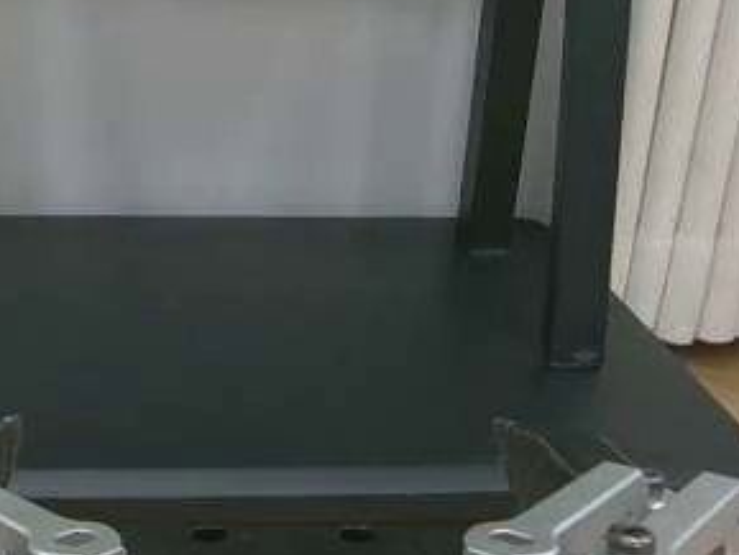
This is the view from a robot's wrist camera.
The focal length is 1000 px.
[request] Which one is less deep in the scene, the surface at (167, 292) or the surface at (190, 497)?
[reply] surface at (190, 497)
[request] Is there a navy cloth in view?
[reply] No.
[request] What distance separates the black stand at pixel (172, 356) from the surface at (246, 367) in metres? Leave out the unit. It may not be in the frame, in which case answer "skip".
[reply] 0.055
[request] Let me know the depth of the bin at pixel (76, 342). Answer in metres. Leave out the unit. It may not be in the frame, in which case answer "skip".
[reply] skip
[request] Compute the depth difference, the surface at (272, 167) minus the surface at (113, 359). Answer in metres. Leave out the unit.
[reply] 0.292
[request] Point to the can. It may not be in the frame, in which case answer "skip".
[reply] skip
